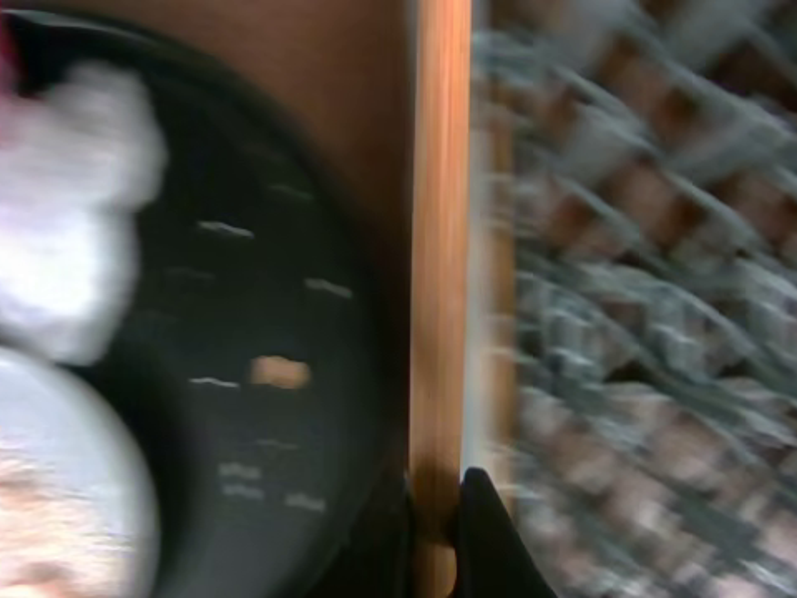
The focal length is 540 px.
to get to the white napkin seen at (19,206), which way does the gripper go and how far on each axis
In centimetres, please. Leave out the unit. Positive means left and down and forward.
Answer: +20.0, -0.2, +18.5
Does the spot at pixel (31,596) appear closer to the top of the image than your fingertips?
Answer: no
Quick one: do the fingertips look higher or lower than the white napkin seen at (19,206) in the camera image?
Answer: lower
